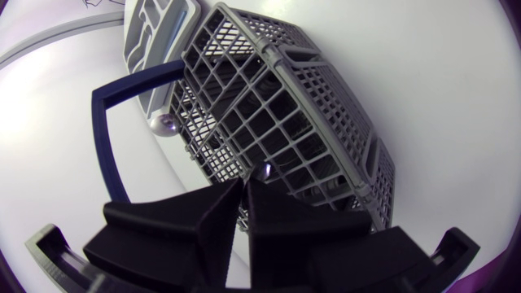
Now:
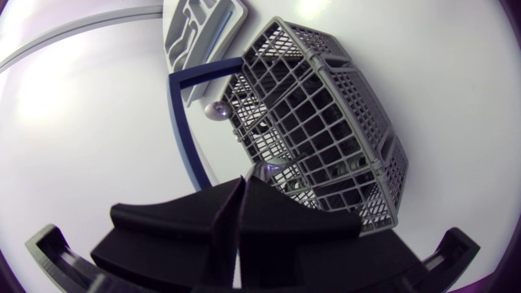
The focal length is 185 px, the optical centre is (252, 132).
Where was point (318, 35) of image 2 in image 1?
[278, 24]
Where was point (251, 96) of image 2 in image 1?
[197, 106]
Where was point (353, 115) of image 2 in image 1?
[327, 123]
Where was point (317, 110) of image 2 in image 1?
[277, 121]
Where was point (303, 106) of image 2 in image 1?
[258, 116]
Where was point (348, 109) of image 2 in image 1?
[319, 117]
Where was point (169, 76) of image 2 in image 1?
[94, 92]
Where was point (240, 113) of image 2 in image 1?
[190, 126]
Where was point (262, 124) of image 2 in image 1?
[213, 140]
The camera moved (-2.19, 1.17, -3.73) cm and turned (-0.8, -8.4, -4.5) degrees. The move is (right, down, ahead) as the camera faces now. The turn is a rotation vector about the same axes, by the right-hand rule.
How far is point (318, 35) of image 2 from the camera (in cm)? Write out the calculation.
In image 1: (278, 24)
Lens distortion: too large to triangulate
Depth ≈ 18.1 cm
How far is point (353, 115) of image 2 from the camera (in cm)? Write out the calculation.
In image 1: (327, 123)
Lens distortion: too large to triangulate
Depth ≈ 12.7 cm
